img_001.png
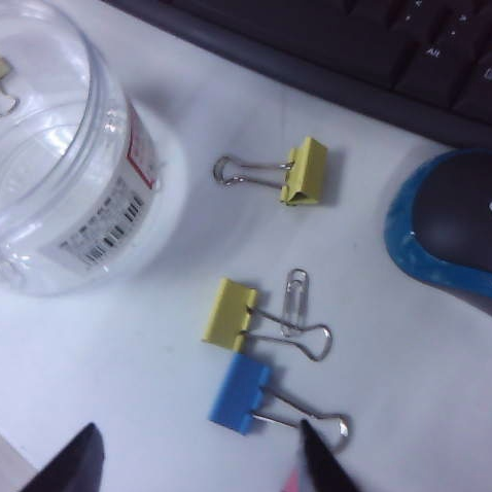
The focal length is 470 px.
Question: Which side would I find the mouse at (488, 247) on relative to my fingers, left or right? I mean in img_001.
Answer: right

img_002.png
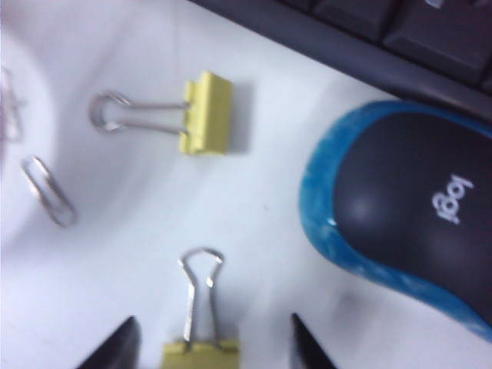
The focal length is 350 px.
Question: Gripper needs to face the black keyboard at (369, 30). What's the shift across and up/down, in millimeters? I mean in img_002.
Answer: right 44, then up 65

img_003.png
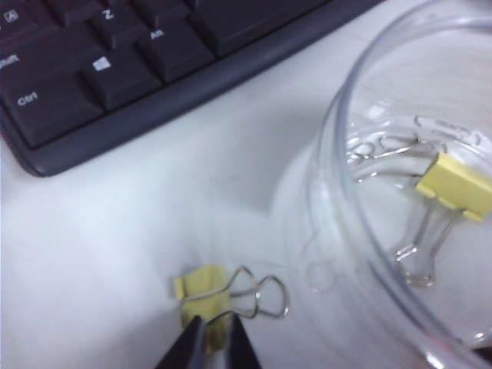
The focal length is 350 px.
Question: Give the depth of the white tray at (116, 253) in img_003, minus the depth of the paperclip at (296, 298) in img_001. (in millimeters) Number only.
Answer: -63

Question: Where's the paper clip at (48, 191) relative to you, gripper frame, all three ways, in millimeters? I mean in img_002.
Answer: left 63, then up 15, then forward 40

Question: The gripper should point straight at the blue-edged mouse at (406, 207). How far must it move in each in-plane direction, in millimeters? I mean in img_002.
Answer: right 48, then up 30

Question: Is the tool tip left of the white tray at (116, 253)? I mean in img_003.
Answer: Nope.

